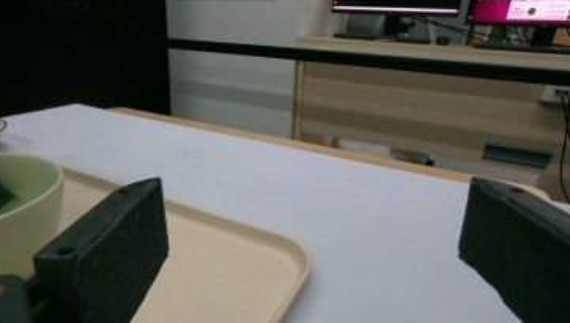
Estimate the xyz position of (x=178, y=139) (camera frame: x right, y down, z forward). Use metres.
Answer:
(-0.156, -0.032, 0.505)

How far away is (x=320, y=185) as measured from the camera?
1.247 ft

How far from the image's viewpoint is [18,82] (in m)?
1.082

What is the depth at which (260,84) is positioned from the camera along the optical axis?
1.527 metres

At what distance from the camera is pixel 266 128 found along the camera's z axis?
1.588m

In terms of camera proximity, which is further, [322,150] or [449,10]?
[449,10]

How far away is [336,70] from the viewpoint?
1391mm

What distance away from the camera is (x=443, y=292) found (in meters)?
0.228

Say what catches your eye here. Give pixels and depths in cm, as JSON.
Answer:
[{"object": "beige tray", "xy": [211, 282], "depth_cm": 22.4}, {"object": "pale green bowl", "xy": [16, 235], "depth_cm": 17.8}]

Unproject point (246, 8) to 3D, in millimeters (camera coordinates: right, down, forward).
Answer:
(-160, -634, 1435)

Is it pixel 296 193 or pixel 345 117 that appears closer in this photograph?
pixel 296 193

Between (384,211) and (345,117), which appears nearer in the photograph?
(384,211)

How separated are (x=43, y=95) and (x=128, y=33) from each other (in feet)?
1.160

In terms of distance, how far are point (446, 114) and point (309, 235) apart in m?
1.161

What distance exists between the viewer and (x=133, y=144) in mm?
476

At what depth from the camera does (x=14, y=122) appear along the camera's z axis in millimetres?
546

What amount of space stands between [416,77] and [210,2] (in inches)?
36.49

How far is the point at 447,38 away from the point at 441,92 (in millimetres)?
464
